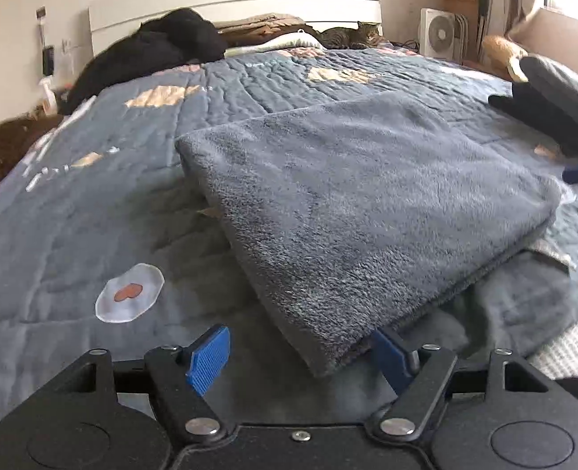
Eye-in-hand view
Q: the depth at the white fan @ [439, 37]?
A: 64.5 in.
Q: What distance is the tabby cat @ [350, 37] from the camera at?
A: 60.3 in.
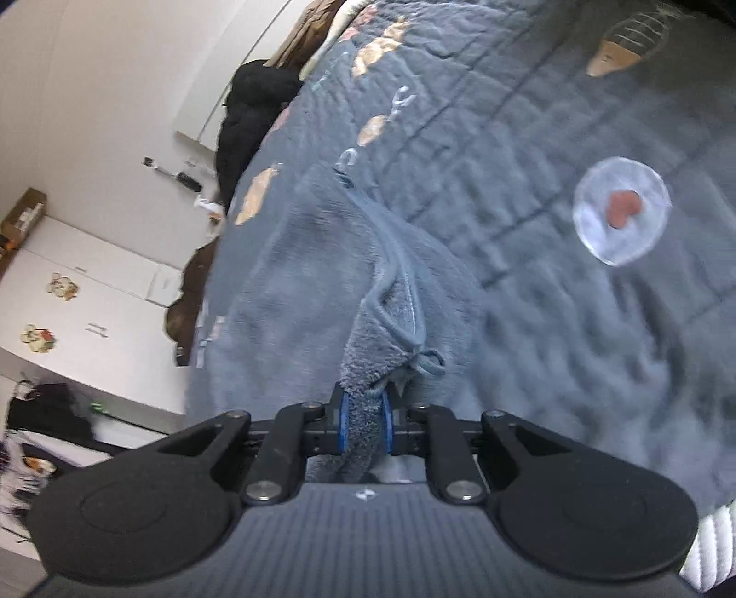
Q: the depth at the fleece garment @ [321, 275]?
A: 11.2 in.
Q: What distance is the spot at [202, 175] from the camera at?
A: 73.9 in.
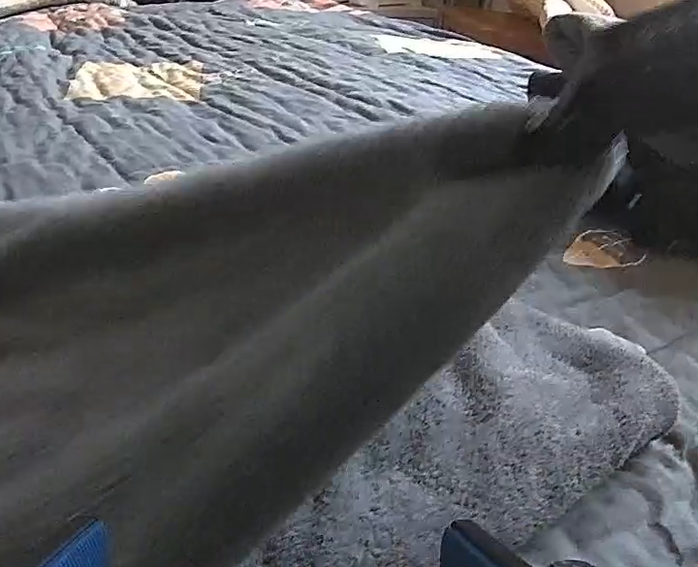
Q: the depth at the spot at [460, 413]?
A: 12.7 in.
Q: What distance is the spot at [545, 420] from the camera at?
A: 12.9 in.
